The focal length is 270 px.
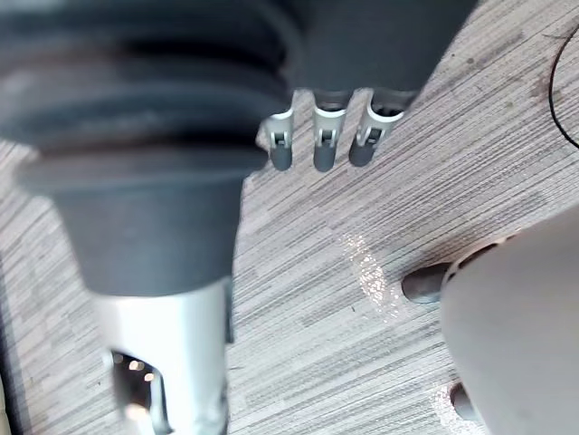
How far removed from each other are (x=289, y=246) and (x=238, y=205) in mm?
578

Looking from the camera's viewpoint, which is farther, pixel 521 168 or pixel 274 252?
pixel 274 252

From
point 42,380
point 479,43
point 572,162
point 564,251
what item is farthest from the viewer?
point 42,380

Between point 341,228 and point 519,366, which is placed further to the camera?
point 341,228

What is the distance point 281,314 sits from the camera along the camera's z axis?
62.7cm

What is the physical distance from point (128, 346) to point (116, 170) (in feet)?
0.14

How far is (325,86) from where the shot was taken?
0.207 feet

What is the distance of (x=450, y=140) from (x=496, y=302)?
41.9 cm

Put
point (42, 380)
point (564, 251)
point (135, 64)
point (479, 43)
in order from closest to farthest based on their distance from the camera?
point (135, 64), point (564, 251), point (479, 43), point (42, 380)

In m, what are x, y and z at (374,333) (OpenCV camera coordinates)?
(0.187, 0.212, 0.550)

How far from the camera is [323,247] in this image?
60.6cm

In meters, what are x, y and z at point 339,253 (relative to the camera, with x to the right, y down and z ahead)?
(0.124, 0.052, 0.589)

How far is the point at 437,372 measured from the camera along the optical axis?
1.653 feet

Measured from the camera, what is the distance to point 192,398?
69 mm

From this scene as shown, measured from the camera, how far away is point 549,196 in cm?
45.0

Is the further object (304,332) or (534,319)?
(304,332)

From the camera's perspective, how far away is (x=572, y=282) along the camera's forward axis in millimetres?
151

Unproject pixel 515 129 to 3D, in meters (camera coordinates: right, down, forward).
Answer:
(0.417, -0.180, 0.481)

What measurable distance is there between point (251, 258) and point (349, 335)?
0.28 metres

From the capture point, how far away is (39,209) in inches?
41.76

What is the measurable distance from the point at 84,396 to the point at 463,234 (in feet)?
3.70

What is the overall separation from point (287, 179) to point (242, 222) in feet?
0.51

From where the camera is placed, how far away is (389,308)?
1.781ft
